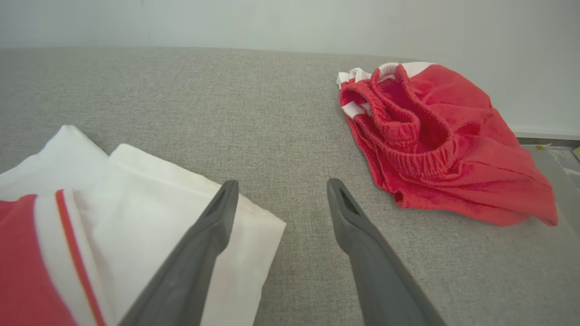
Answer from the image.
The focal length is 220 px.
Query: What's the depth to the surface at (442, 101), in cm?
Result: 19.5 centimetres
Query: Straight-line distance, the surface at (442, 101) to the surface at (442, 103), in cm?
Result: 0.2 centimetres
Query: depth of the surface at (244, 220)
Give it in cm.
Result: 14.6 centimetres
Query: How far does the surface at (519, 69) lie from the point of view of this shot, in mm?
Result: 457 millimetres
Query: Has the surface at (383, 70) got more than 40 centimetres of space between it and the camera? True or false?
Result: false
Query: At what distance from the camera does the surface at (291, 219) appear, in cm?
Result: 15.3 centimetres
